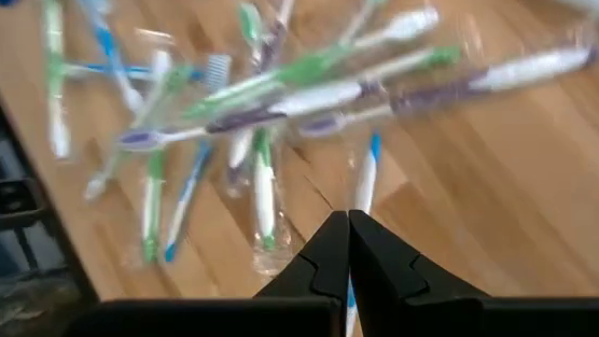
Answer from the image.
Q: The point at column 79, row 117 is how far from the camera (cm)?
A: 36.5cm
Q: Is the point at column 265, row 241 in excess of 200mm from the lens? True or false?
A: true
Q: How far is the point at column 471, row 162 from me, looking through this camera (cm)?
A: 21.0cm
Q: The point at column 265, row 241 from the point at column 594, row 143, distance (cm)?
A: 21.0cm
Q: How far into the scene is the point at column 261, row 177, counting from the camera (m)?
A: 0.254m
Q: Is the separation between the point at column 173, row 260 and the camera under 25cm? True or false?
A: false
